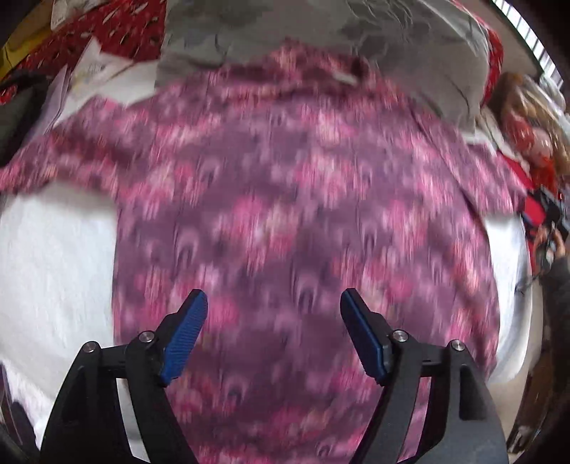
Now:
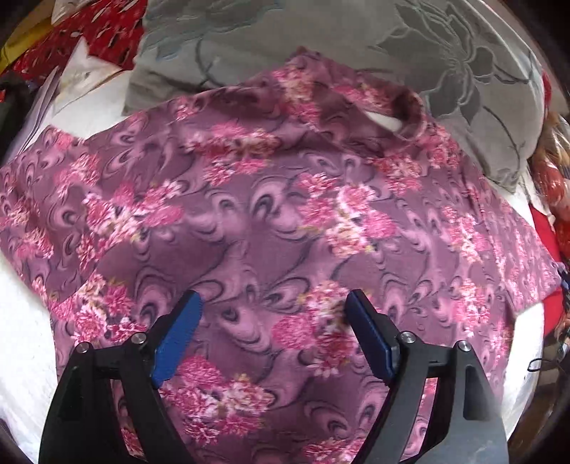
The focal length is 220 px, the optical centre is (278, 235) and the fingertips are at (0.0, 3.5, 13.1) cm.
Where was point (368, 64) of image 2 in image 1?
[331, 43]
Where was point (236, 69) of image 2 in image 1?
[245, 53]
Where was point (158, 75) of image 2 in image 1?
[185, 59]
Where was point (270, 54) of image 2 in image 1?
[267, 42]
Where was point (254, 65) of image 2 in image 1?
[258, 49]
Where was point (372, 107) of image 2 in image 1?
[336, 70]
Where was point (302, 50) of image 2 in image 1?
[287, 39]
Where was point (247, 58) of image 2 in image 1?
[252, 45]
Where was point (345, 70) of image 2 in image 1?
[316, 49]
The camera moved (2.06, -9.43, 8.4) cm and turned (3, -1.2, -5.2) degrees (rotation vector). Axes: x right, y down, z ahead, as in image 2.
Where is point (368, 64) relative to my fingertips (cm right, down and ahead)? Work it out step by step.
Same point in image 1: (331, 43)
Lens distortion: too large to triangulate
Depth ≈ 16.0 cm
Right of the camera ≈ 9.4 cm
Down from the camera ≈ -17.7 cm
Offset = (right, down, depth) - fingertips = (9.4, -17.7, 16.0) - (0.0, 3.5, 13.1) = (9.4, -21.2, 2.9) cm
Between the fingers? no
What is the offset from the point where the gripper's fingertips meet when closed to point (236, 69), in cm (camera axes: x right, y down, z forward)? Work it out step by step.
Same point in image 1: (245, 53)
Lens distortion: too large to triangulate
Depth ≈ 16.9 cm
Right of the camera ≈ -4.2 cm
Down from the camera ≈ -16.4 cm
Offset = (right, down, depth) - fingertips = (-4.2, -16.4, 16.9) - (0.0, 3.5, 13.1) = (-4.2, -19.9, 3.8) cm
Between the fingers? no
